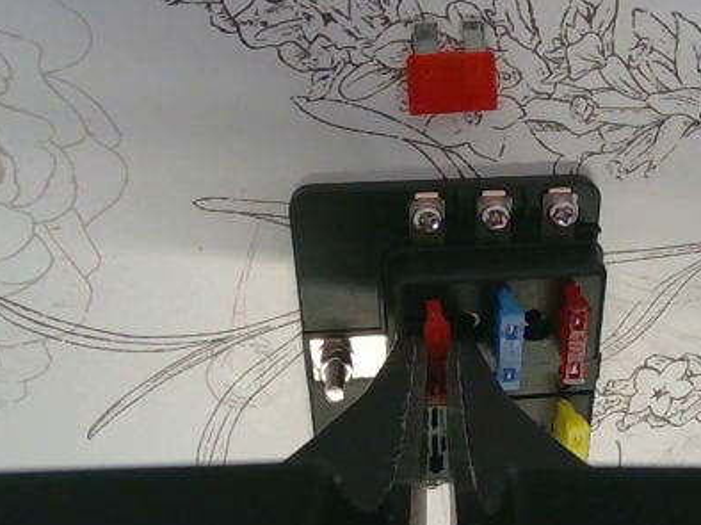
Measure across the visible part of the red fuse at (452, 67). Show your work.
Physical size ≈ 1.8 cm
Endpoints: (408, 70), (496, 66)
Size in the image = √((496 - 408)² + (70 - 66)²) = 88 px
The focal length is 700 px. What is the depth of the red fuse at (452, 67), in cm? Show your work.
Depth = focal length × physical size / size in the image = 700 × 1.8 / 88 = 14.3 cm
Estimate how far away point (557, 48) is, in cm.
14.9
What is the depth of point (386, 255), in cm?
15.7
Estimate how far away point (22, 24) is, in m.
0.136
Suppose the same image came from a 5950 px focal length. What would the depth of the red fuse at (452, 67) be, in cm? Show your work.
Depth = focal length × physical size / size in the image = 5950 × 1.8 / 88 = 121.7 cm
